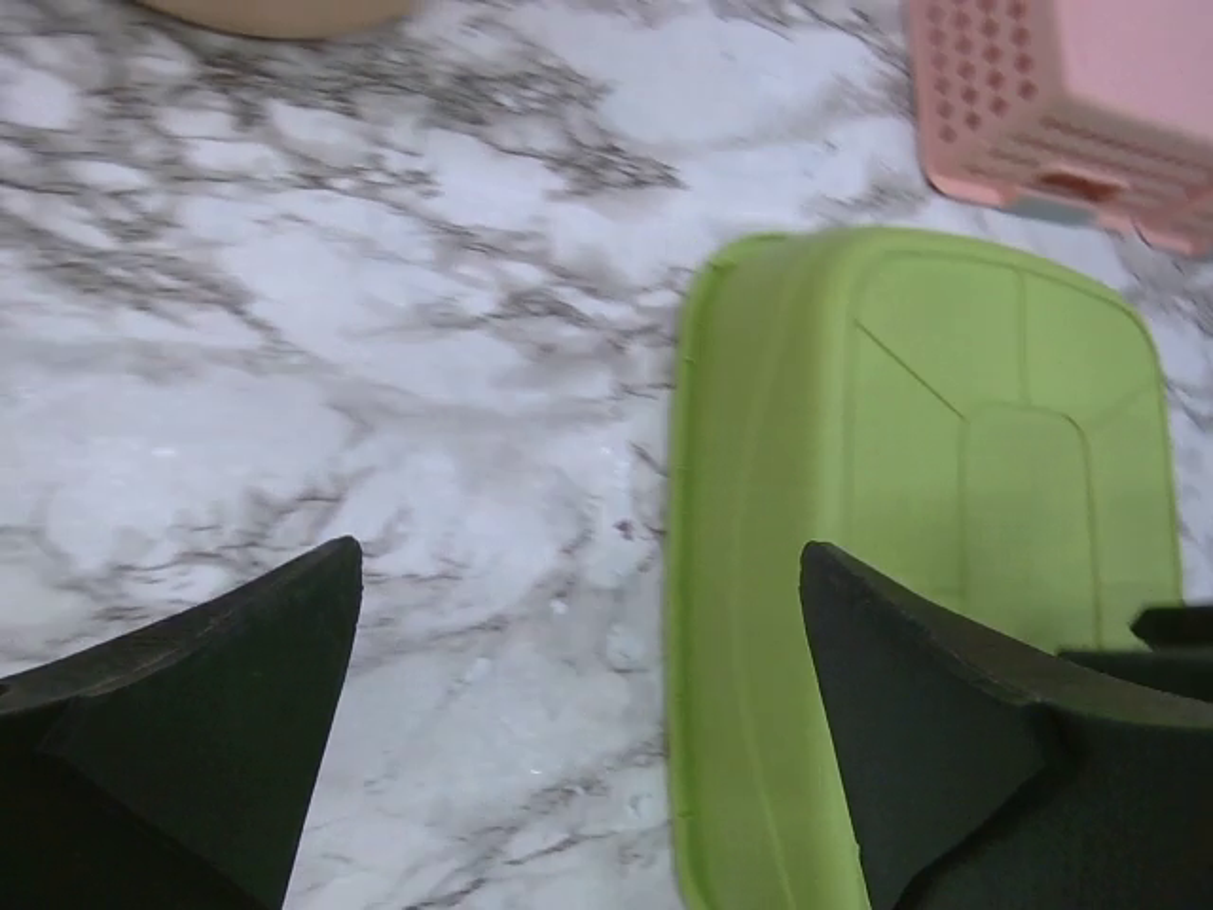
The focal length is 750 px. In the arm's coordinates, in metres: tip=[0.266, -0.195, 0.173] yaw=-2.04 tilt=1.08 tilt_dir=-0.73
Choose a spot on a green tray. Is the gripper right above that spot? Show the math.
Green tray: pixel (933, 402)
Spot straight below the gripper: (419, 565)
Error right in the image ~ 0.192 m
Error up in the image ~ 0.067 m
Image right, in the arm's axes = (cos(yaw), sin(yaw)) = (cos(-2.04), sin(-2.04)) = (-0.452, -0.892)
Image up, in the arm's axes = (-sin(yaw), cos(yaw)) = (0.892, -0.452)
Move = error right * image right + error up * image up = 0.192 * (-0.452, -0.892) + 0.067 * (0.892, -0.452) = (-0.027, -0.202) m
Target = tip + move = (0.266, -0.195) + (-0.027, -0.202) = (0.239, -0.397) m
Length of the move = sqrt((-0.027)**2 + (-0.202)**2) = 0.204 m
Lined up (within 0.02 m)? 0.204 >= 0.02, so no
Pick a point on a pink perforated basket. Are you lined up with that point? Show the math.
Pink perforated basket: pixel (1068, 109)
Spot straight below the gripper: (419, 565)
Error right in the image ~ 0.300 m
Error up in the image ~ 0.232 m
Image right, in the arm's axes = (cos(yaw), sin(yaw)) = (cos(-2.04), sin(-2.04)) = (-0.452, -0.892)
Image up, in the arm's axes = (-sin(yaw), cos(yaw)) = (0.892, -0.452)
Move = error right * image right + error up * image up = 0.300 * (-0.452, -0.892) + 0.232 * (0.892, -0.452) = (0.071, -0.372) m
Target = tip + move = (0.266, -0.195) + (0.071, -0.372) = (0.337, -0.567) m
Length of the move = sqrt(0.071**2 + (-0.372)**2) = 0.379 m
Lined up (within 0.02 m)? 0.379 >= 0.02, so no
